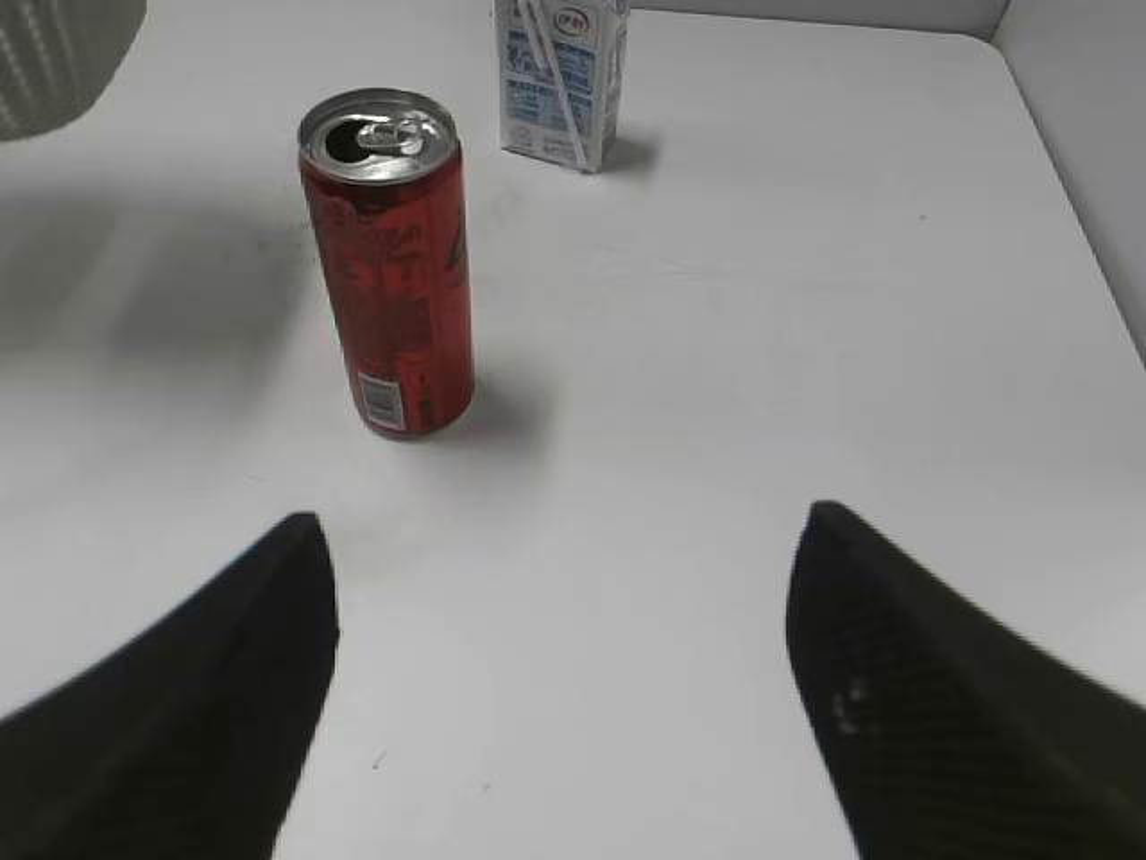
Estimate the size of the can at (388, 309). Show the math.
True span ≈ 14.1 cm
Edge pixels: (376, 88), (396, 433)
Span in the image = √((396 − 376)² + (433 − 88)²) = 346 px
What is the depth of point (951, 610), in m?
0.092
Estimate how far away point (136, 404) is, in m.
0.390
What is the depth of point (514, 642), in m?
0.329
